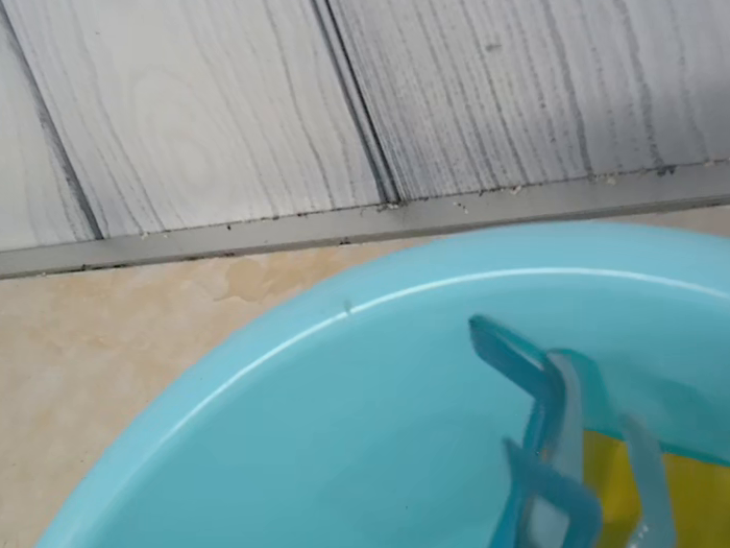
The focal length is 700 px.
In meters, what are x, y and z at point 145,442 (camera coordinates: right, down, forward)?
(-0.046, 0.034, 0.150)

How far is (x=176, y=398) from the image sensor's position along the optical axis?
153 mm

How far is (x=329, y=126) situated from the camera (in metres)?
0.388

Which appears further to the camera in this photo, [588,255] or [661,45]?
[661,45]

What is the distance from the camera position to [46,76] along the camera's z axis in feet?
1.361

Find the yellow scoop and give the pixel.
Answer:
[706,544]

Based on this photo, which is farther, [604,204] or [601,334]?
[604,204]

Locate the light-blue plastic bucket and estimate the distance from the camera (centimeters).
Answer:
(219, 371), 15.2 centimeters

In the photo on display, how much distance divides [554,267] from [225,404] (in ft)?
0.239

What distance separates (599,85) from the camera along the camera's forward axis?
324mm

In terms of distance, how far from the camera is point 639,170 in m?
0.350

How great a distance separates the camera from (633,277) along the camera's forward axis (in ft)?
0.399

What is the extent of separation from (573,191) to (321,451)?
245mm

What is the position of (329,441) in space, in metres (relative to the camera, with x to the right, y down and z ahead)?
(-0.008, 0.036, 0.159)

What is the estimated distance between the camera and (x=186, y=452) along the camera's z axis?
150 millimetres

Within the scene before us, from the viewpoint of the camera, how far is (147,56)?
0.386m

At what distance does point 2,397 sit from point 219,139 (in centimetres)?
21.6

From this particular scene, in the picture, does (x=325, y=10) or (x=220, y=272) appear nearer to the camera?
(x=325, y=10)

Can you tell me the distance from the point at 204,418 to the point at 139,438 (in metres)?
0.014
